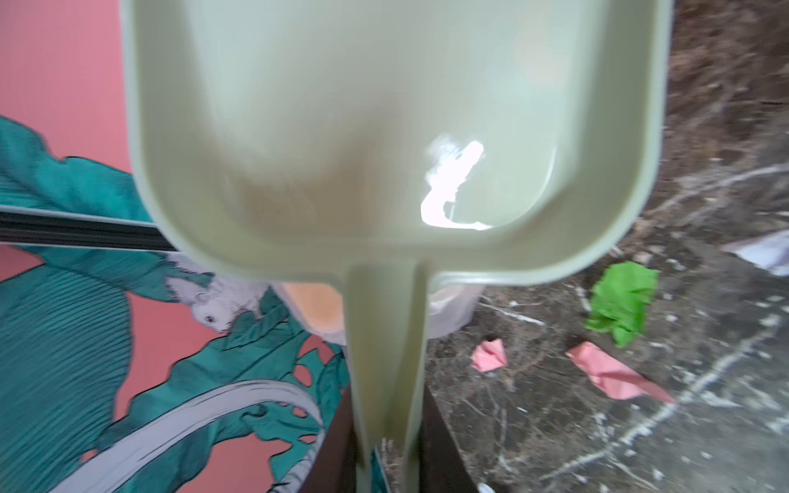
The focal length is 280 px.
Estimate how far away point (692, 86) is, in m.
0.29
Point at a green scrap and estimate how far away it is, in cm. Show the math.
Position in the image: (626, 288)
Edge pixels: (611, 333), (632, 262)
Apparent size = sqrt((632 - 611)**2 + (333 - 262)**2) = 74 px
True size ~ 7.4 cm
Depth = focal length * true size / apparent size = 280 * 7.4 / 74 = 28.0 cm
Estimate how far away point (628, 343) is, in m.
0.30
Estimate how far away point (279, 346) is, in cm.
56.5
